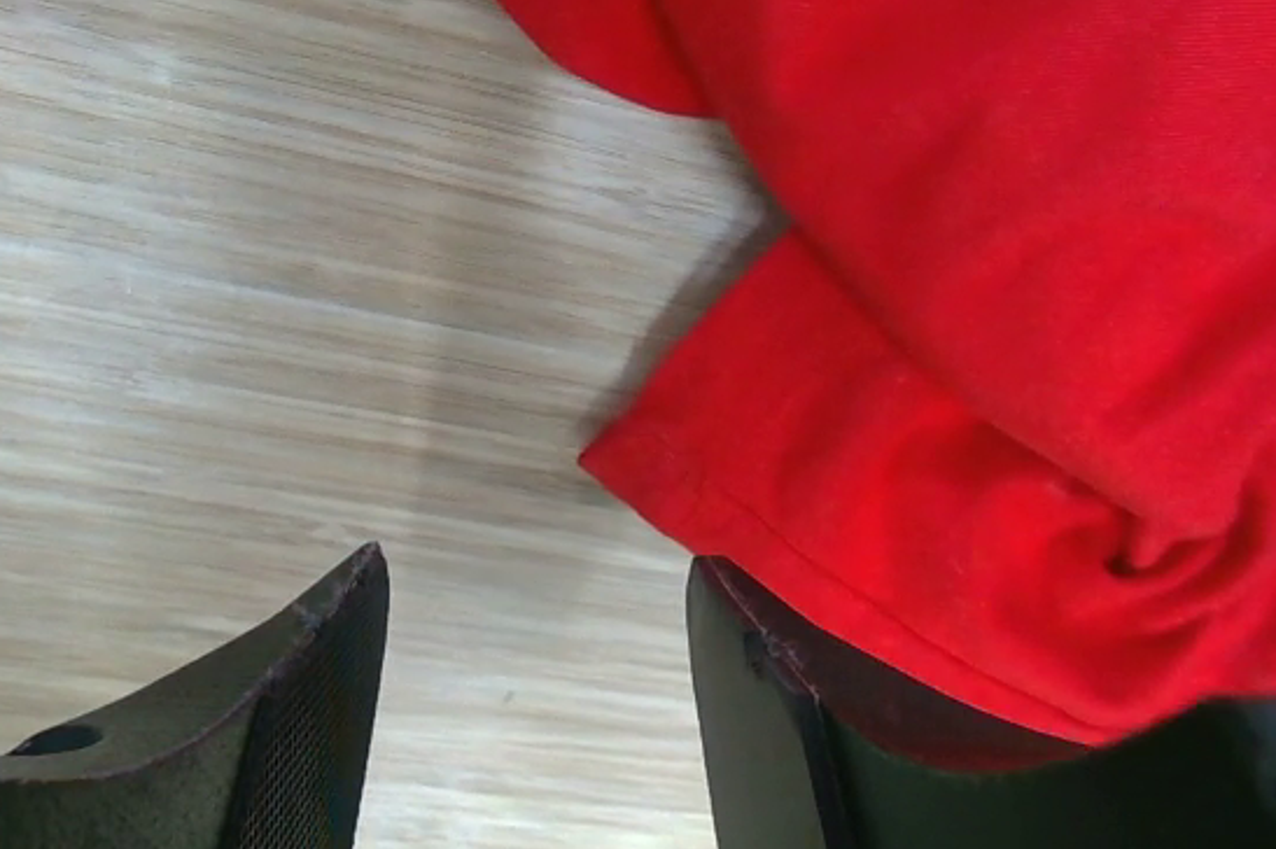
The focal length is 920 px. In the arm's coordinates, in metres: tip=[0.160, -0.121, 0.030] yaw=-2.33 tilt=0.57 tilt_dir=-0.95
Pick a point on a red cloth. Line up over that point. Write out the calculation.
Red cloth: pixel (990, 416)
Where the gripper would land: (530, 526)
Gap right in the image ≈ 0.076 m
Gap up in the image ≈ 0.025 m
Image right, in the arm's axes = (cos(yaw), sin(yaw)) = (cos(-2.33), sin(-2.33)) = (-0.688, -0.725)
Image up, in the arm's axes = (-sin(yaw), cos(yaw)) = (0.725, -0.688)
Move = gap right · image right + gap up · image up = 0.076 · (-0.688, -0.725) + 0.025 · (0.725, -0.688) = (-0.034, -0.072) m
Target = tip + move = (0.160, -0.121) + (-0.034, -0.072) = (0.126, -0.193) m
Distance to move = √((-0.034)² + (-0.072)²) = 0.080 m
Lined up already (within 0.02 m)? 0.080 ≥ 0.02, so no
